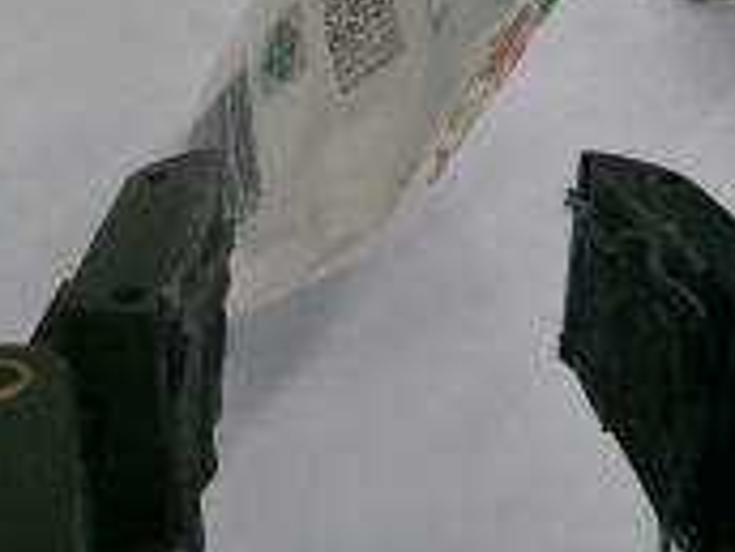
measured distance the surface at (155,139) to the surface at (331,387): 6.3 centimetres
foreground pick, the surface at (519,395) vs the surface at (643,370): The surface at (643,370)
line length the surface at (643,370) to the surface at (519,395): 11.5 centimetres
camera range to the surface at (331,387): 18.6 centimetres
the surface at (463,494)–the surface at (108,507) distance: 12.4 centimetres
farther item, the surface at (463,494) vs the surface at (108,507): The surface at (463,494)
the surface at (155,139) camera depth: 19.0 centimetres
